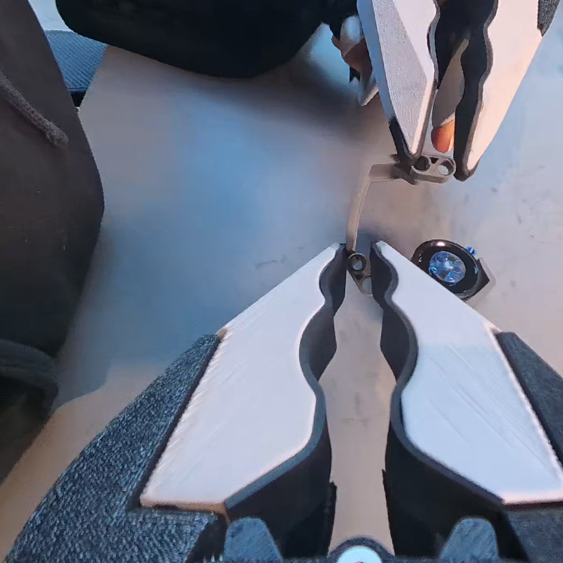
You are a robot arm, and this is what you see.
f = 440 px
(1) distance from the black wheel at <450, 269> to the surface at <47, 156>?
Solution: The Euclidean distance from the black wheel at <450, 269> to the surface at <47, 156> measures 7.2 inches.
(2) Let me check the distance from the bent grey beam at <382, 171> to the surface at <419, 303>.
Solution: The surface at <419, 303> lies at a distance from the bent grey beam at <382, 171> of about 2.6 inches.
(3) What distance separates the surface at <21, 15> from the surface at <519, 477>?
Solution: Measured point to point, the surface at <21, 15> and the surface at <519, 477> are 11.3 inches apart.
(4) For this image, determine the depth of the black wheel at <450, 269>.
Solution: The camera sees the black wheel at <450, 269> at a depth of 6.5 inches.
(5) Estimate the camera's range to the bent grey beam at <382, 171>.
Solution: The distance from the camera to the bent grey beam at <382, 171> is 5.9 inches.
